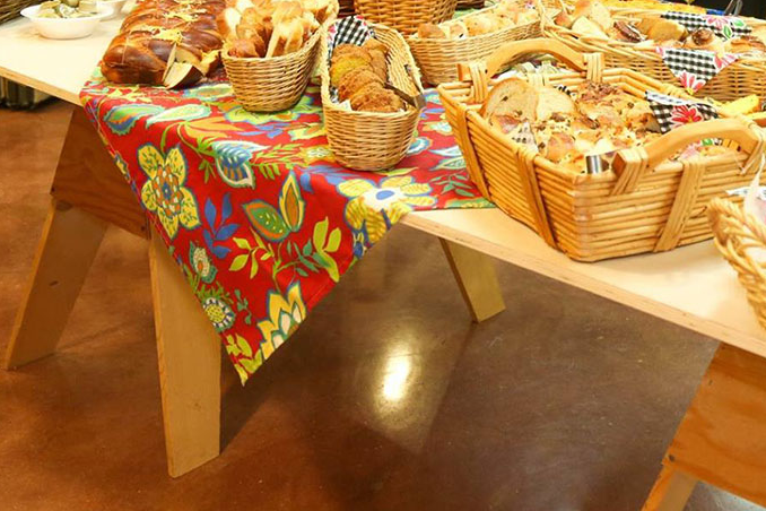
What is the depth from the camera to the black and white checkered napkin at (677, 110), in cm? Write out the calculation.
Opposite edges: (651, 112), (718, 112)
Actual span parallel to the image plane ≈ 9.3 cm
Span in pixels = 718 − 651 = 67 px
Focal length ≈ 1190 px
Depth = focal length × actual span / span in pixels = 1190 × 9.3 / 67 = 165.2 cm
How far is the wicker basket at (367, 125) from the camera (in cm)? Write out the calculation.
Opposite edges: (362, 18), (362, 170)
Actual span parallel to the image plane ≈ 21.6 cm
Span in pixels = 170 − 18 = 152 px
Depth = focal length × actual span / span in pixels = 1190 × 21.6 / 152 = 169.1 cm
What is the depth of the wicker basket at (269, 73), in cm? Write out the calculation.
Opposite edges: (222, 57), (328, 27)
Actual span parallel to the image plane ≈ 17.9 cm
Span in pixels = √((328 − 222)² + (57 − 27)²) = 110 px
Depth = focal length × actual span / span in pixels = 1190 × 17.9 / 110 = 193.6 cm
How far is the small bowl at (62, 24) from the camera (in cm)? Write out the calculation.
Opposite edges: (21, 11), (99, 27)
Actual span parallel to the image plane ≈ 15.8 cm
Span in pixels = √((99 − 21)² + (27 − 11)²) = 80 px
Depth = focal length × actual span / span in pixels = 1190 × 15.8 / 80 = 235.0 cm
